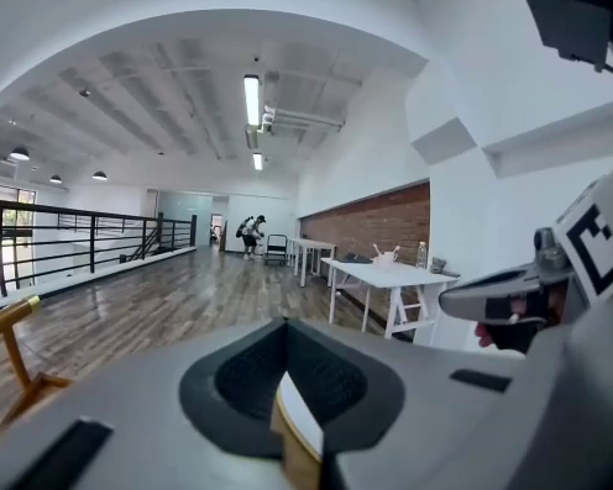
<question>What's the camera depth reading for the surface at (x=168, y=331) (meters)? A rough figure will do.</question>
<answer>1.3</answer>
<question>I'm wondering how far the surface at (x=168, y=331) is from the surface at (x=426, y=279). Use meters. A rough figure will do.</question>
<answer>1.9</answer>
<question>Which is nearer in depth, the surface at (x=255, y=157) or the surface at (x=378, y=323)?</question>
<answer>surface at (x=378, y=323)</answer>
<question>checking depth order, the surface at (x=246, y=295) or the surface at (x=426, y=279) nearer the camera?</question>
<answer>surface at (x=426, y=279)</answer>
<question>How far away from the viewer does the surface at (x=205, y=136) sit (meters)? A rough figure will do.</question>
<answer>4.0</answer>
